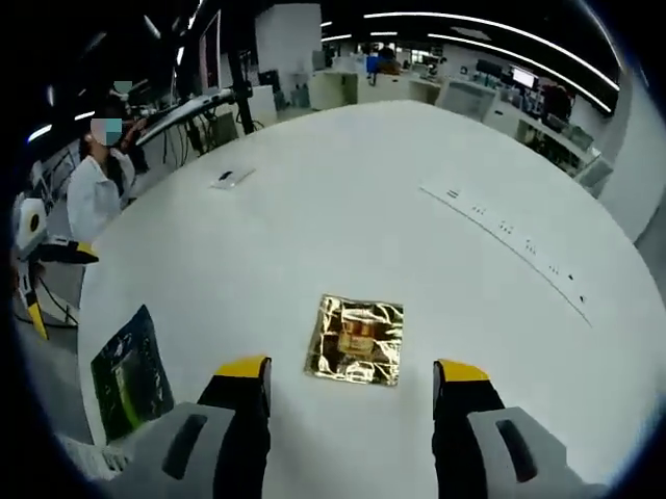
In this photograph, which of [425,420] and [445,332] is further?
[445,332]

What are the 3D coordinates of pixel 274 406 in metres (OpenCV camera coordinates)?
(-0.049, 0.101, 0.119)

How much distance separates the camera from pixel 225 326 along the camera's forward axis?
155 millimetres

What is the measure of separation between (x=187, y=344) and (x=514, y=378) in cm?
27.4

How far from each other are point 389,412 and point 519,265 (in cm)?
20.0

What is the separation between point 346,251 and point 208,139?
5.754 feet

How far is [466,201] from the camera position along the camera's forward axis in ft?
0.833

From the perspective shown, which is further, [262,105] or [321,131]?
[262,105]

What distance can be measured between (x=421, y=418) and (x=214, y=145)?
2011 millimetres

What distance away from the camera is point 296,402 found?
122 mm

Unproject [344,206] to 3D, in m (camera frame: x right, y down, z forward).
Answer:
(-0.002, -0.060, 0.244)

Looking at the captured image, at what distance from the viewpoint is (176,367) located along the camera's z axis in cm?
12.8

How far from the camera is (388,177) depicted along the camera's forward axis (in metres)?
0.284

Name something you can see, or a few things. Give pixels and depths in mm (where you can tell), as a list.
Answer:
- gold sachet (356,340): 150 mm
- dark green packet (128,371)

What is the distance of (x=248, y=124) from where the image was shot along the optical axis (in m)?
0.575

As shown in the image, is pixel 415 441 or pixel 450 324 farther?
pixel 450 324

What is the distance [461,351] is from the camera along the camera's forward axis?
13.9cm

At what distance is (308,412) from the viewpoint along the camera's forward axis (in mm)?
118
